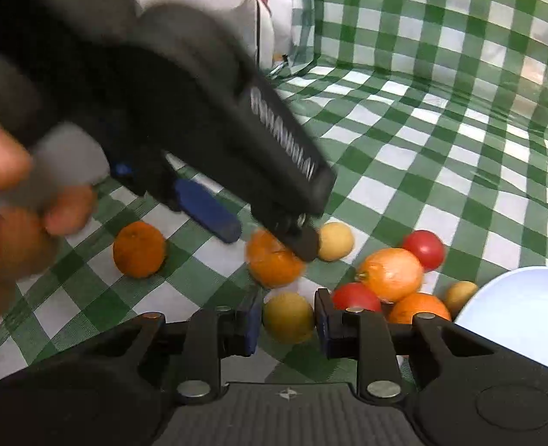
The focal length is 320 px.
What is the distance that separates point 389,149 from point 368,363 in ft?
0.94

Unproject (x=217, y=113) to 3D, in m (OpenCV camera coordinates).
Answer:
(-0.015, -0.029, 0.082)

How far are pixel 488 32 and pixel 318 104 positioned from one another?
26.4 cm

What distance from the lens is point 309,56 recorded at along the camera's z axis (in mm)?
434

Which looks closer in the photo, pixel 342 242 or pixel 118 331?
pixel 118 331

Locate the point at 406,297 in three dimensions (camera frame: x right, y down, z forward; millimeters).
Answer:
(81, 46, 182)

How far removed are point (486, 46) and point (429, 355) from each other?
440 mm

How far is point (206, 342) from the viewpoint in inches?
3.02

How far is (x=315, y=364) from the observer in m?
0.18

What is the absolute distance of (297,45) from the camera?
432 millimetres

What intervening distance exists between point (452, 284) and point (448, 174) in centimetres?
12.5

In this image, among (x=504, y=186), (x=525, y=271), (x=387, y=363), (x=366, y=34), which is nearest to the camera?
(x=387, y=363)

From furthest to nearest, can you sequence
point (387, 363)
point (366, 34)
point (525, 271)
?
point (366, 34)
point (525, 271)
point (387, 363)

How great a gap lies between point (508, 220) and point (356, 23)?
1.163 feet

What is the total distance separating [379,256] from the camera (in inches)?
7.76

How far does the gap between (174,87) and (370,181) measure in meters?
0.24

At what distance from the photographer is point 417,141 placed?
1.061ft

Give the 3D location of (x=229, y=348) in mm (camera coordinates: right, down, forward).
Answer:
(-14, 39, 94)

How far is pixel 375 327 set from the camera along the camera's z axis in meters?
0.09

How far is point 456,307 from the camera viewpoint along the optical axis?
18.2cm

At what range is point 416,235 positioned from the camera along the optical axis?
0.22m

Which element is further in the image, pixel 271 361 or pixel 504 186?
pixel 504 186

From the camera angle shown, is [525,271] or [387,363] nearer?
[387,363]
